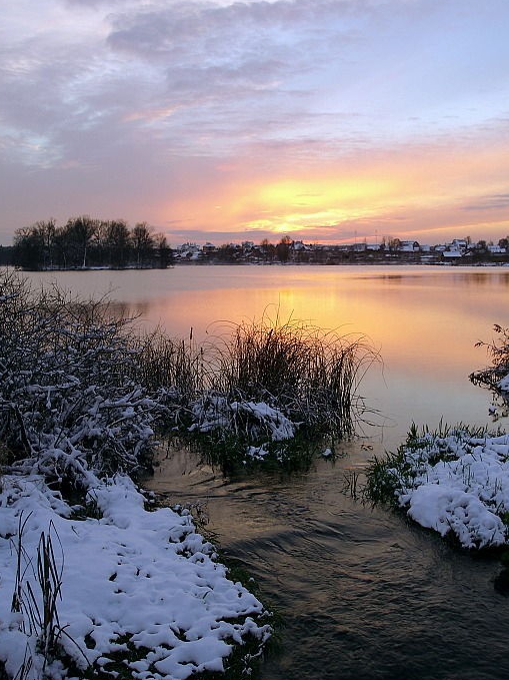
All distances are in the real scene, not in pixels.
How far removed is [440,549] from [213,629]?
117 inches

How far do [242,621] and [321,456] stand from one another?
4.99 metres

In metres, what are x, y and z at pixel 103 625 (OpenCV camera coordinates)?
(-1.08, 2.03, 3.95)

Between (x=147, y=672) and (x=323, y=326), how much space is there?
21411 mm

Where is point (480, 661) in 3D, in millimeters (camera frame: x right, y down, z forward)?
(1742, 2475, 4255)

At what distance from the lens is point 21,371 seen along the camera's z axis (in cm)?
668

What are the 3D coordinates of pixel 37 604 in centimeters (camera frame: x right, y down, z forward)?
(-148, 180, 379)

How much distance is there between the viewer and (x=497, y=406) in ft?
43.2

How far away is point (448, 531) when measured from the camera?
20.0ft

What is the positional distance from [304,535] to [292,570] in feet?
2.52

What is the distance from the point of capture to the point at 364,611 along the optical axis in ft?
15.9

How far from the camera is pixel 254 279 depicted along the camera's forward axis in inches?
2545

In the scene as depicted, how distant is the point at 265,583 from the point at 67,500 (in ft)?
8.05

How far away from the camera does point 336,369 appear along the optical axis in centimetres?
1200

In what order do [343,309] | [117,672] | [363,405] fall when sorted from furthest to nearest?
1. [343,309]
2. [363,405]
3. [117,672]

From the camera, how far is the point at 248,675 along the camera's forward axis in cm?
385

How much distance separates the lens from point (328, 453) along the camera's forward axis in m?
9.19

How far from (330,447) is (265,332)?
3302 millimetres

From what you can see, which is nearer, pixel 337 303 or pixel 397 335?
pixel 397 335

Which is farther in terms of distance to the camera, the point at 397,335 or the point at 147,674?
the point at 397,335

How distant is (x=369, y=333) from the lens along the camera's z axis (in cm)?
2369

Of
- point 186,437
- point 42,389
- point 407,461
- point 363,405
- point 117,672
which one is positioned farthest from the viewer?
point 363,405
